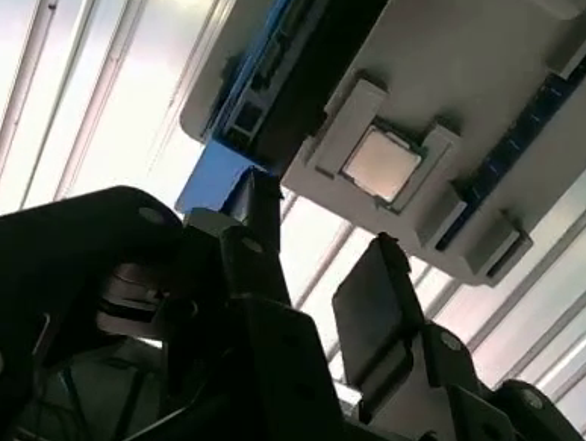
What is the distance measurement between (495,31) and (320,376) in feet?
0.890

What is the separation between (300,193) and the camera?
0.349 metres

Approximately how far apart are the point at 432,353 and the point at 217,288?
0.043m

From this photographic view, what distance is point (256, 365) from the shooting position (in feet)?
0.261

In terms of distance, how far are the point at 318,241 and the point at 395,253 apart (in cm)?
22.5

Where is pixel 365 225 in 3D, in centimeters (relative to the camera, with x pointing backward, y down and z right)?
(-35.7, 0.3, 4.3)

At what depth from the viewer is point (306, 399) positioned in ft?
0.256

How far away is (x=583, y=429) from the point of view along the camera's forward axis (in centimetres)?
44.0

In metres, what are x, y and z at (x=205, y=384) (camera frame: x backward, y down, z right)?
(-0.093, 0.026, -0.014)

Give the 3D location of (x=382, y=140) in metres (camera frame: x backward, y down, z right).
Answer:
(-0.326, -0.042, 0.047)

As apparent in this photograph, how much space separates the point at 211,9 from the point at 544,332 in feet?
0.950

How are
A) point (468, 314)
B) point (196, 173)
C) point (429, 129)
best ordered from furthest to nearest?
point (468, 314), point (429, 129), point (196, 173)

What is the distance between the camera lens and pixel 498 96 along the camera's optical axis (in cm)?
32.2

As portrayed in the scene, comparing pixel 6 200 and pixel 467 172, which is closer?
pixel 467 172

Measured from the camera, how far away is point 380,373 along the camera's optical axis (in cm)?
12.3

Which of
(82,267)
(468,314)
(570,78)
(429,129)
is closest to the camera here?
(82,267)

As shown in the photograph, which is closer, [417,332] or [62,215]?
[62,215]

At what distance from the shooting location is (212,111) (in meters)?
0.324

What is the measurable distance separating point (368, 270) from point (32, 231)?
0.266ft

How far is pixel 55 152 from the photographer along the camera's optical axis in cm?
34.9

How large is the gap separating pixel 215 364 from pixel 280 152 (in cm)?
9.8

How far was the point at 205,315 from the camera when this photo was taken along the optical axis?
105mm

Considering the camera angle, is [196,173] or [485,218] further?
[485,218]
